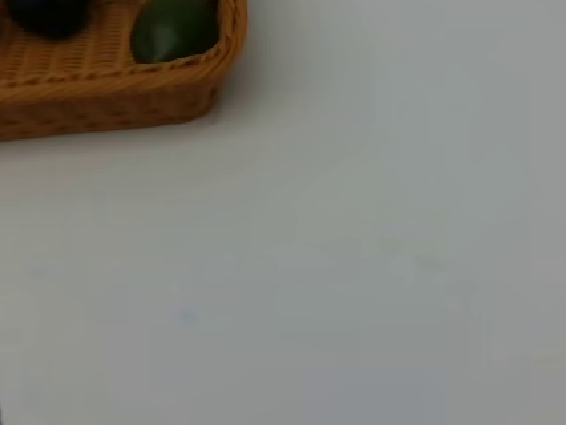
Along the camera's viewing axis, the green fruit at x=174, y=27 is 51.9 cm out.
The tan basket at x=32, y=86 sits 41.1 cm from the gripper's fingertips.
Relative to the gripper, the green fruit at x=174, y=27 is on the left.
